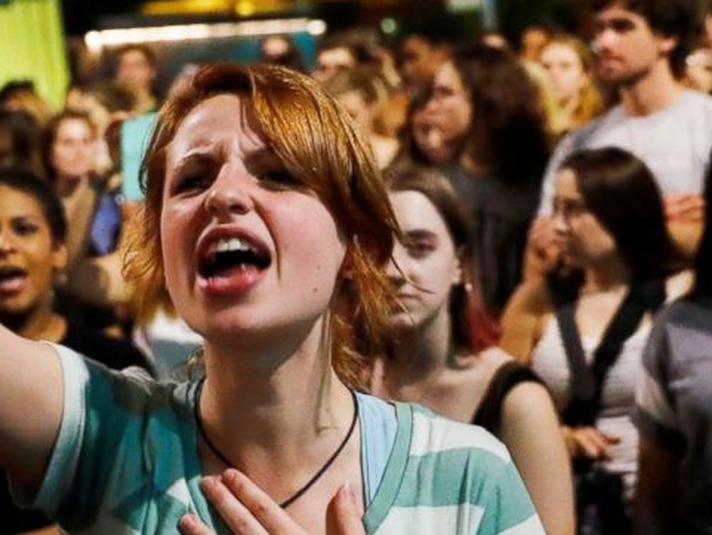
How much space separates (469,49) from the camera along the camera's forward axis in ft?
32.0

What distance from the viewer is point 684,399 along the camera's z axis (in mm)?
5604

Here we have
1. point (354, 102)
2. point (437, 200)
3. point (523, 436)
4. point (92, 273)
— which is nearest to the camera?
point (523, 436)

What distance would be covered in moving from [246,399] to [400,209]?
2492 mm

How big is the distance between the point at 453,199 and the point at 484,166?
3.40m

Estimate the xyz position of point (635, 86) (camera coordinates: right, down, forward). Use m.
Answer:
(1.14, -0.74, 8.83)

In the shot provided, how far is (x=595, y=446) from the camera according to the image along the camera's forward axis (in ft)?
19.6

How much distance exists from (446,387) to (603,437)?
1.04 meters

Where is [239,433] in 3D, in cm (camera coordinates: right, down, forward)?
(-16, 23, 295)

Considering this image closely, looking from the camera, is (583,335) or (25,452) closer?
(25,452)

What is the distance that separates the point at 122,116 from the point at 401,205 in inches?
284

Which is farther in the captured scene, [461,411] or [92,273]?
[92,273]

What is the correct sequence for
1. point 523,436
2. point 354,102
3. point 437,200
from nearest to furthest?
point 523,436 → point 437,200 → point 354,102

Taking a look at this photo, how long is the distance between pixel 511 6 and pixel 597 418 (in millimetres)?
26534

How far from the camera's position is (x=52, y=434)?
9.30 feet

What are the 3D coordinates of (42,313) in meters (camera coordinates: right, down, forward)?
(-0.92, 0.13, 6.20)

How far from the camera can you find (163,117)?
3.13m

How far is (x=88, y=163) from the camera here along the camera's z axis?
1131cm

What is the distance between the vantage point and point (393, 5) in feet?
182

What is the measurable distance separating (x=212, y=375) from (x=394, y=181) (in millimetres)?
2830

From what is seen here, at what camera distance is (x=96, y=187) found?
35.5 feet

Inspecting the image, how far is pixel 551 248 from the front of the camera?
718 centimetres

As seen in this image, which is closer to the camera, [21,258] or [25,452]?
[25,452]
